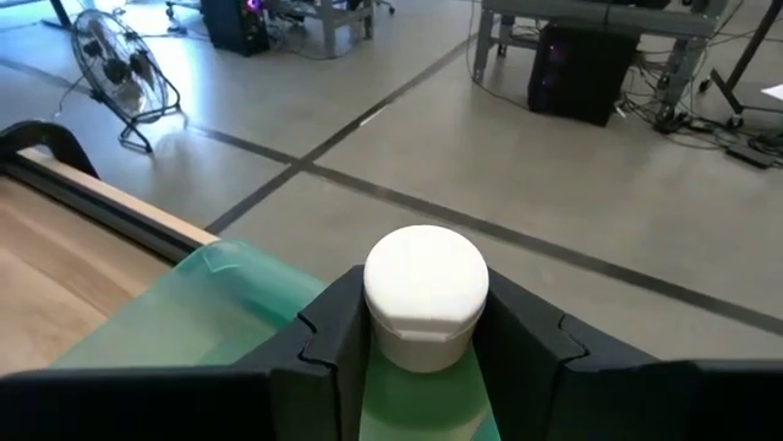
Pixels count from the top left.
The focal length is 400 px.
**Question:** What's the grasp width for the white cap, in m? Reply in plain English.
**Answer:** The real width of the white cap is roughly 0.025 m.

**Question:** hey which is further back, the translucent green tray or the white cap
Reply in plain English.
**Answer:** Of the two, the translucent green tray and the white cap, the farther is the translucent green tray.

